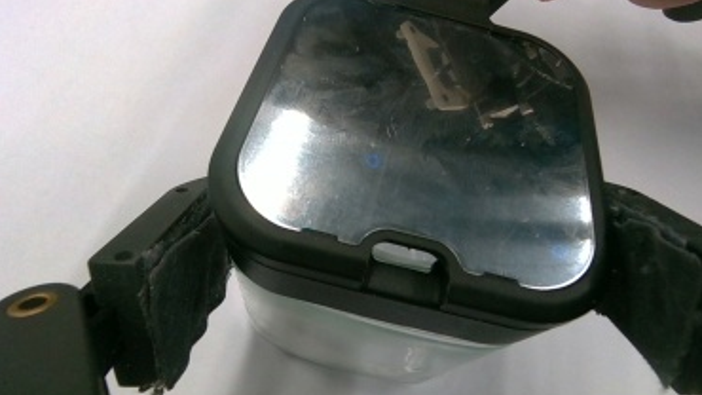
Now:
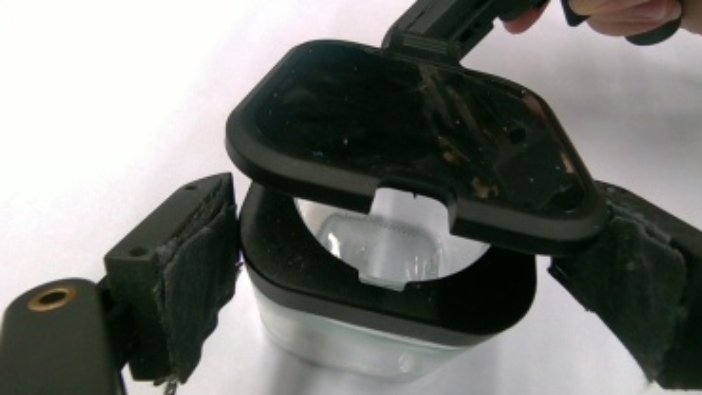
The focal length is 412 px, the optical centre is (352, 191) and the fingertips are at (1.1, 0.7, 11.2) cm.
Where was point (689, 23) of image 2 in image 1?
out of view
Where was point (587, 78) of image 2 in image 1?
[615, 56]
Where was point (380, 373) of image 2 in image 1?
[386, 372]
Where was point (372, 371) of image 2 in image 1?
[377, 370]
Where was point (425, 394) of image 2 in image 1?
out of view
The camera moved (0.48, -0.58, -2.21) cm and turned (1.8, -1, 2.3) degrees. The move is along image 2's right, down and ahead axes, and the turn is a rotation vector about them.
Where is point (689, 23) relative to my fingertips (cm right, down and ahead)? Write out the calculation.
Match in image 1: out of view, so can't triangulate
Depth ≈ 19.4 cm
Right of the camera ≈ 16.0 cm
Down from the camera ≈ -8.0 cm
Offset = (right, down, depth) − fingertips = (16.0, -8.0, 19.4) − (1.1, 0.7, 11.2) = (14.9, -8.7, 8.2) cm
Between the fingers? no
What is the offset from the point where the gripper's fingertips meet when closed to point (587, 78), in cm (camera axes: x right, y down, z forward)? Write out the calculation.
Match in image 1: (615, 56)
Lens distortion: small
Corrected for the turn = (615, 56) rotated by (-1.8, 1, -2.3) degrees = (617, 58)
Disparity in x = 617 − 587 = 30 px
Pixels from centre = 617 − 352 = 265 px
Depth = (focal length × move right − pixels from centre × move ahead) / disparity = (412 × 0.48 − 265 × (-2.21)) / 30 = (197.76 − (-585.65)) / 30 = 783.41 / 30 = 26.1 cm
Right of the camera = (x − centre x) × depth / focal length = (587 − 352) × 26.1 / 412 = 14.9 cm
Down from the camera = (y − centre y) × depth / focal length = (78 − 191) × 26.1 / 412 = -7.2 cm
Offset = (right, down, depth) − fingertips = (14.9, -7.2, 26.1) − (1.1, 0.7, 11.2) = (13.8, -7.9, 14.9) cm
Between the fingers? no
